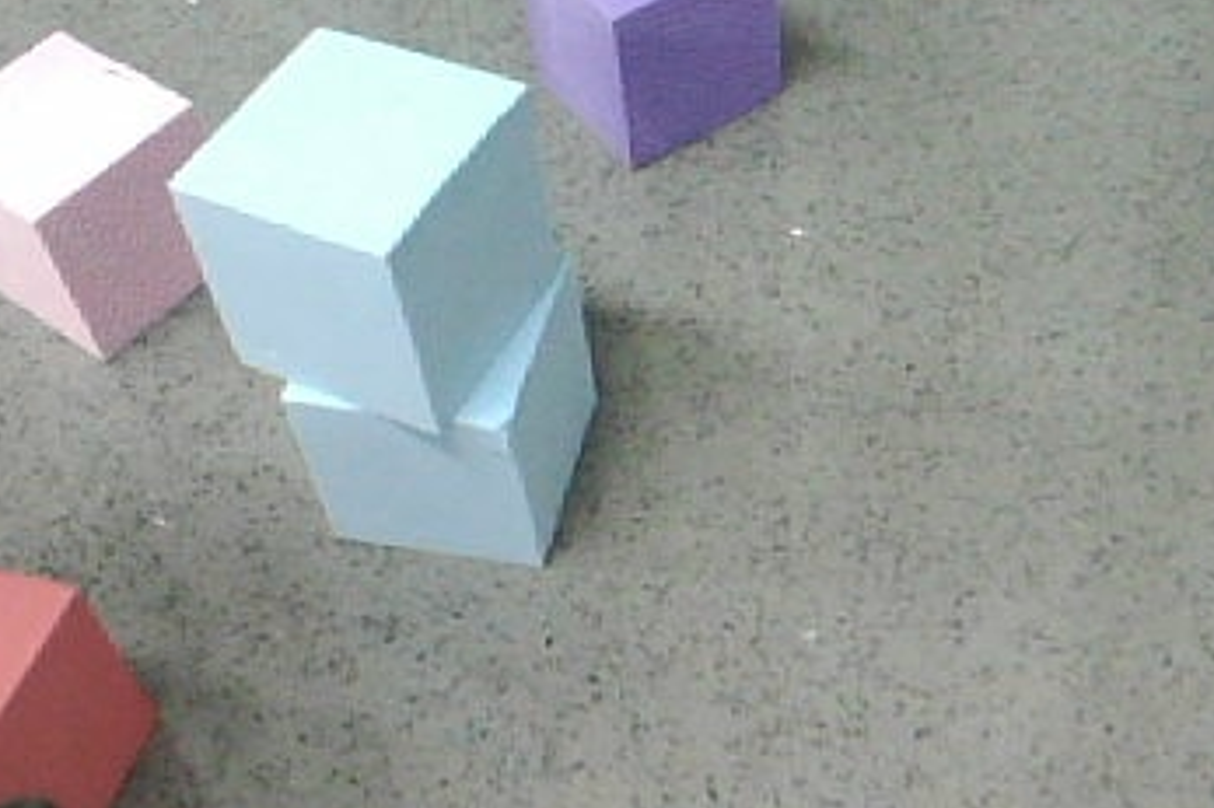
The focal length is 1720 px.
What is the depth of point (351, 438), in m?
0.429
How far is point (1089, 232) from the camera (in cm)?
51.5
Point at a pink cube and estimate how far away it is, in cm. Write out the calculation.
Pixel: (47, 162)
Edge pixels: (1, 71), (168, 309)
Size in the image = sqrt((168 - 1)^2 + (309 - 71)^2) = 291 px
Real size ≈ 8.3 cm
Depth = focal length * real size / size in the image = 1720 * 8.3 / 291 = 49.1 cm
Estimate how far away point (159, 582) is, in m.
0.465
